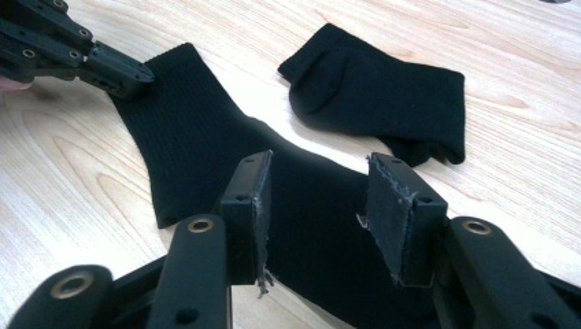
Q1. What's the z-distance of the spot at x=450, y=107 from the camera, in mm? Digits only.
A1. 201

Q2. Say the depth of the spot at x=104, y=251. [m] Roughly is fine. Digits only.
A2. 0.17

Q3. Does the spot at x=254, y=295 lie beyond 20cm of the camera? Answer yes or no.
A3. No

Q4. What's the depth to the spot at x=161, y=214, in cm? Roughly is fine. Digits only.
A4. 18

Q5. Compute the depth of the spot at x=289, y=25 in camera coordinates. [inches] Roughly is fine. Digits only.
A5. 10

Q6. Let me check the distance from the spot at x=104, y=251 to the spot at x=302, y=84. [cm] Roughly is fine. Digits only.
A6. 16

